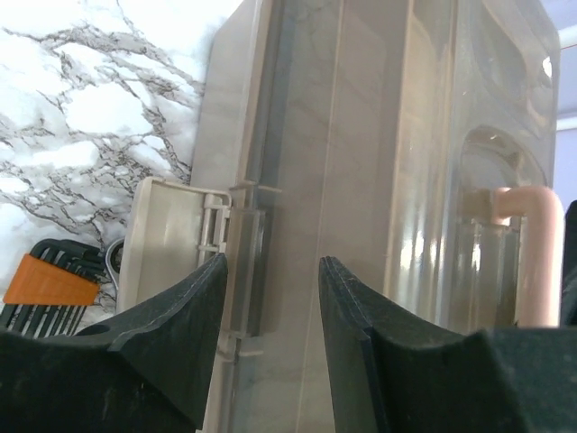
Operator: How far away does the point at (29, 327) sit from the point where this was shot?
(A) 22.8 cm
(B) 11.7 cm
(C) 6.0 cm
(D) 44.6 cm
Robot: (A) 22.8 cm
Operator: Please report the distance between the lens and the point at (108, 222).
(A) 12.7 cm
(B) 26.2 cm
Robot: (B) 26.2 cm
Operator: Compare the depth of the point at (184, 175) and the point at (33, 32). Which is farther?
(A) the point at (33, 32)
(B) the point at (184, 175)
Robot: (B) the point at (184, 175)
Operator: What is the depth value of the point at (41, 210)?
(A) 23.5 cm
(B) 14.4 cm
Robot: (A) 23.5 cm
